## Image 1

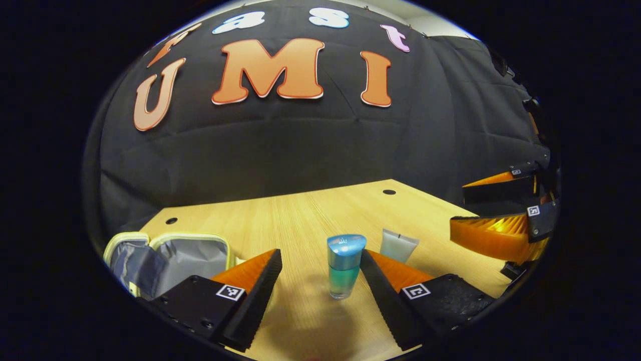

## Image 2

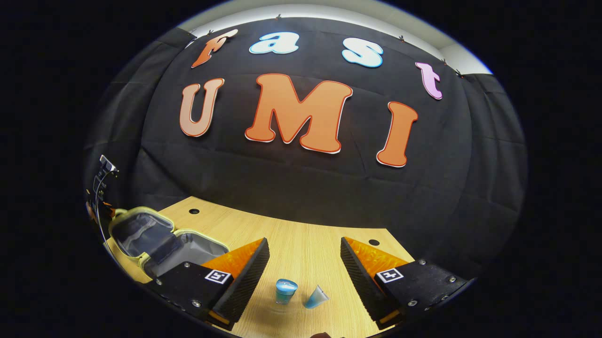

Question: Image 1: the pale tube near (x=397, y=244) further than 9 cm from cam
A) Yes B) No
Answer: A

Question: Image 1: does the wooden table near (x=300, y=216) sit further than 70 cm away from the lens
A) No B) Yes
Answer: A

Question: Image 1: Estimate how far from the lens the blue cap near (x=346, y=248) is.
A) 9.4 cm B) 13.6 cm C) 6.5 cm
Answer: B

